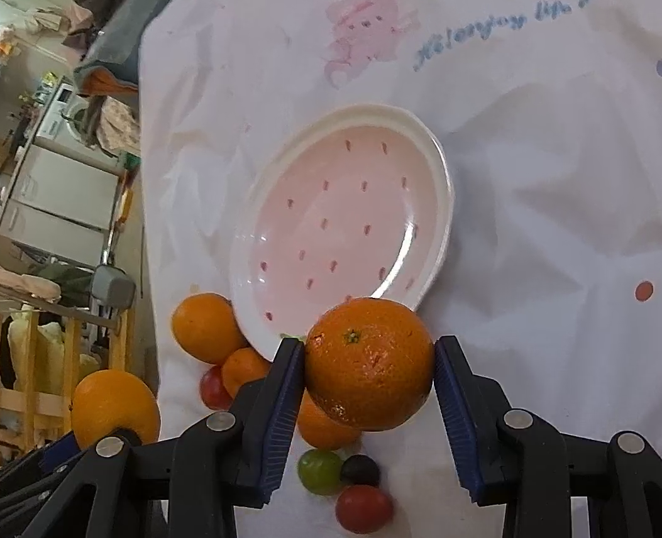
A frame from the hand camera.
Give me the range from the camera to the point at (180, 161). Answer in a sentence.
In this image, the depth of the point at (180, 161) is roughly 45.6 centimetres.
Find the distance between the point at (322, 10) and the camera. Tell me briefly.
The point at (322, 10) sits 38.0 centimetres from the camera.
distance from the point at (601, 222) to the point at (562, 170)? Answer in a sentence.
The segment joining the point at (601, 222) and the point at (562, 170) has a length of 3.6 centimetres.
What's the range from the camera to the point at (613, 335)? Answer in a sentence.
Looking through the camera, the point at (613, 335) is about 14.0 centimetres away.
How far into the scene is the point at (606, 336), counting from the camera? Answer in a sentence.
The range from the camera to the point at (606, 336) is 14.2 centimetres.
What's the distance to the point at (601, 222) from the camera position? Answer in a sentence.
The distance between the lens and the point at (601, 222) is 15.9 centimetres.
